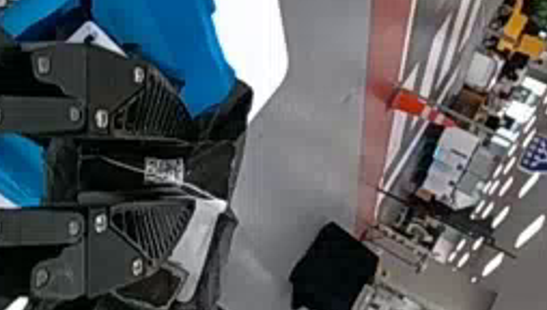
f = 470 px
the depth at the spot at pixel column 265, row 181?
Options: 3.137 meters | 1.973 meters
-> 3.137 meters
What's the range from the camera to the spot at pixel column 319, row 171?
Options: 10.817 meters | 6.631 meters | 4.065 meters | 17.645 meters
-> 4.065 meters
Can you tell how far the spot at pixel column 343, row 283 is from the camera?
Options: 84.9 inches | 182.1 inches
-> 182.1 inches
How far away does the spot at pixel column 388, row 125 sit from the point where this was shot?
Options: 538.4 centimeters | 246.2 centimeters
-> 538.4 centimeters
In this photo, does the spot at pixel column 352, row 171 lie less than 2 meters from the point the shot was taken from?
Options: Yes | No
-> No
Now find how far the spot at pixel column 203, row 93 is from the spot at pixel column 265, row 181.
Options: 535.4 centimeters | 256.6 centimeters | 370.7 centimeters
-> 256.6 centimeters
